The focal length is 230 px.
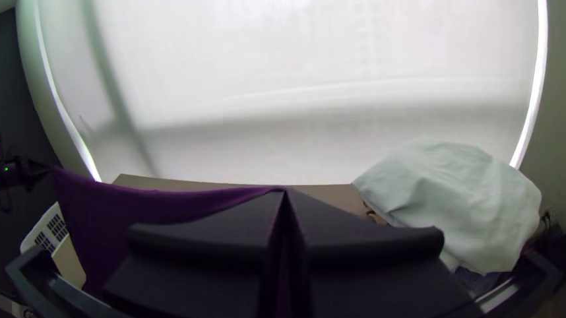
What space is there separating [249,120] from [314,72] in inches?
8.09

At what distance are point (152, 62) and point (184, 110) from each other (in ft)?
0.556

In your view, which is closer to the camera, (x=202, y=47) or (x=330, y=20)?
(x=330, y=20)

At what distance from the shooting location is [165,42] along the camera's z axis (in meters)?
0.467

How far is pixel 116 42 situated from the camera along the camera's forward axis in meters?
0.480

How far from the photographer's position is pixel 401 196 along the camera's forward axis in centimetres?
28.2

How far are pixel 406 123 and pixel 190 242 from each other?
556 millimetres

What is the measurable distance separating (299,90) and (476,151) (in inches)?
15.21

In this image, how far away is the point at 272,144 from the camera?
0.595m

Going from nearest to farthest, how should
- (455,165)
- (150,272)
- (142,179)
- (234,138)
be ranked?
1. (150,272)
2. (455,165)
3. (234,138)
4. (142,179)

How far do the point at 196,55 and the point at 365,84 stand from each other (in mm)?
401

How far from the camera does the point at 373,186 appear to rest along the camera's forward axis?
328 millimetres

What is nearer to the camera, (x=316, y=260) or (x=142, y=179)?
(x=316, y=260)

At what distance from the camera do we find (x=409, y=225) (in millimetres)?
264

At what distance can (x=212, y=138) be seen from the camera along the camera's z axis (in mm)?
625

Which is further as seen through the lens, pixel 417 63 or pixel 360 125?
pixel 360 125

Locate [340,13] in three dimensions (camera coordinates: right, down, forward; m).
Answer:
(0.114, -0.282, 0.367)

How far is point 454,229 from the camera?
0.216 metres

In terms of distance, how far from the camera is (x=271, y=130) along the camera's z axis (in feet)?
1.870

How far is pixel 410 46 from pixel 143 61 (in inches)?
26.87

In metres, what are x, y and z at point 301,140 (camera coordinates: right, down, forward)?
(0.046, -0.047, 0.570)

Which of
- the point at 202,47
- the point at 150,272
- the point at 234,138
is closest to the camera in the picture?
the point at 150,272

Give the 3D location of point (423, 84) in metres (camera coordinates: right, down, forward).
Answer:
(0.316, -0.161, 0.418)
